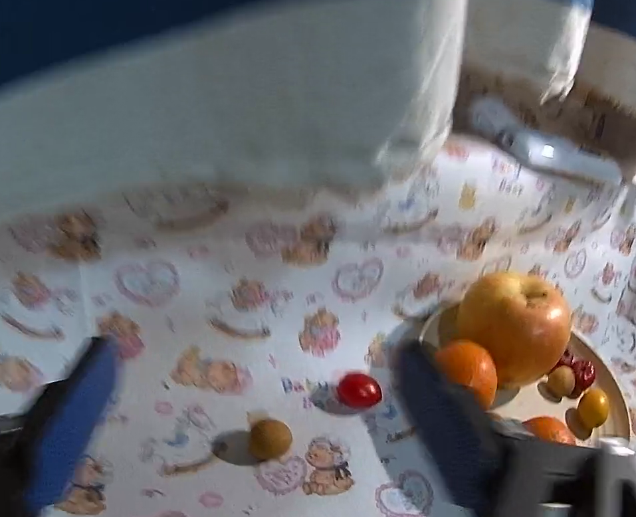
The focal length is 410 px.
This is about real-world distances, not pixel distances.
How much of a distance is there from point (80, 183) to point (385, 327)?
9.08 inches

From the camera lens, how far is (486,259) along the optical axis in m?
0.301

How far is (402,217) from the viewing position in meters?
0.242

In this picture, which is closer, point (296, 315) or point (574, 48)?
point (574, 48)

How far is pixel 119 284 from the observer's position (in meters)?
0.207

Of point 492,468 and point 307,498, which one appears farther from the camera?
point 307,498

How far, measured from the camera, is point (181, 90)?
10.2 centimetres

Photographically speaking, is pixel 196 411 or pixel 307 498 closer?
pixel 307 498

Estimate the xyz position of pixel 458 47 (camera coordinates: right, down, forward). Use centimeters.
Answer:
(4.0, -5.5, 9.4)

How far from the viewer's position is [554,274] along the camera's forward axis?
35.6 cm

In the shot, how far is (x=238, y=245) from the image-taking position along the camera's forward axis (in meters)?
0.218

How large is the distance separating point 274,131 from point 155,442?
179mm

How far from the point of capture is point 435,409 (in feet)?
0.276

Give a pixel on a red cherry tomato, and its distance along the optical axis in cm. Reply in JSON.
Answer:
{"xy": [359, 389], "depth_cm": 23.6}

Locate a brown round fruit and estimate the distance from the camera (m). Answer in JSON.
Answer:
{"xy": [271, 439], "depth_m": 0.195}

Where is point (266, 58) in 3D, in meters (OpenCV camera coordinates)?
(-0.011, -0.048, 0.089)

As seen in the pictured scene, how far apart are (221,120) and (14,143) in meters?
0.070

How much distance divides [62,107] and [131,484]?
0.578 ft

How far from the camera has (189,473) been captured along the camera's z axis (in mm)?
183
